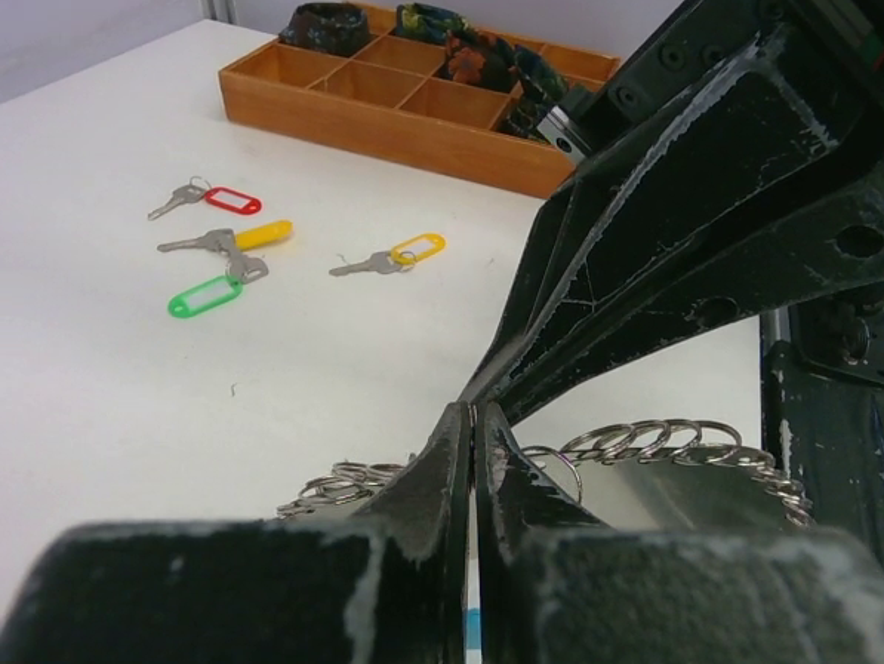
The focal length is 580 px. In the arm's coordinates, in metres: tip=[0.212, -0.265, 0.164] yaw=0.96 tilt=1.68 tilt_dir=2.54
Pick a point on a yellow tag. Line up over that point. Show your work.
Yellow tag: at (425, 245)
Spot straight below the gripper: (451, 629)
Offset right in the picture ≈ -0.030 m
Offset up in the picture ≈ 0.280 m
Picture right, in the arm's axes = (cos(yaw), sin(yaw)) = (cos(0.96), sin(0.96)) = (0.574, 0.819)
Picture up, in the arm's axes = (-sin(yaw), cos(yaw)) = (-0.819, 0.574)
Move = offset right × picture right + offset up × picture up = -0.030 × (0.574, 0.819) + 0.280 × (-0.819, 0.574) = (-0.247, 0.136) m
New position = tip + move = (0.212, -0.265) + (-0.247, 0.136) = (-0.035, -0.129) m
Length of the move = √((-0.247)² + 0.136²) = 0.282 m
Lined up before the move (within 0.02 m)? 0.282 ≥ 0.02, so no
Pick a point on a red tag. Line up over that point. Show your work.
Red tag: at (225, 199)
Spot straight below the gripper: (451, 629)
Offset right in the picture ≈ -0.193 m
Offset up in the picture ≈ 0.320 m
Picture right, in the arm's axes = (cos(yaw), sin(yaw)) = (cos(0.96), sin(0.96)) = (0.574, 0.819)
Picture up, in the arm's axes = (-sin(yaw), cos(yaw)) = (-0.819, 0.574)
Move = offset right × picture right + offset up × picture up = -0.193 × (0.574, 0.819) + 0.320 × (-0.819, 0.574) = (-0.373, 0.026) m
New position = tip + move = (0.212, -0.265) + (-0.373, 0.026) = (-0.161, -0.239) m
Length of the move = √((-0.373)² + 0.026²) = 0.374 m
Lined up before the move (within 0.02 m)? 0.374 ≥ 0.02, so no
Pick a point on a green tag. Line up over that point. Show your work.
Green tag: at (215, 292)
Spot straight below the gripper: (451, 629)
Offset right in the picture ≈ -0.165 m
Offset up in the picture ≈ 0.207 m
Picture right, in the arm's axes = (cos(yaw), sin(yaw)) = (cos(0.96), sin(0.96)) = (0.574, 0.819)
Picture up, in the arm's axes = (-sin(yaw), cos(yaw)) = (-0.819, 0.574)
Move = offset right × picture right + offset up × picture up = -0.165 × (0.574, 0.819) + 0.207 × (-0.819, 0.574) = (-0.264, -0.016) m
New position = tip + move = (0.212, -0.265) + (-0.264, -0.016) = (-0.052, -0.281) m
Length of the move = √((-0.264)² + (-0.016)²) = 0.264 m
Lined up before the move (within 0.02 m)? 0.264 ≥ 0.02, so no
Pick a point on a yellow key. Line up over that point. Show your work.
Yellow key: at (277, 230)
Spot straight below the gripper: (451, 629)
Offset right in the picture ≈ -0.139 m
Offset up in the picture ≈ 0.272 m
Picture right, in the arm's axes = (cos(yaw), sin(yaw)) = (cos(0.96), sin(0.96)) = (0.574, 0.819)
Picture up, in the arm's axes = (-sin(yaw), cos(yaw)) = (-0.819, 0.574)
Move = offset right × picture right + offset up × picture up = -0.139 × (0.574, 0.819) + 0.272 × (-0.819, 0.574) = (-0.303, 0.042) m
New position = tip + move = (0.212, -0.265) + (-0.303, 0.042) = (-0.091, -0.223) m
Length of the move = √((-0.303)² + 0.042²) = 0.306 m
Lined up before the move (within 0.02 m)? 0.306 ≥ 0.02, so no
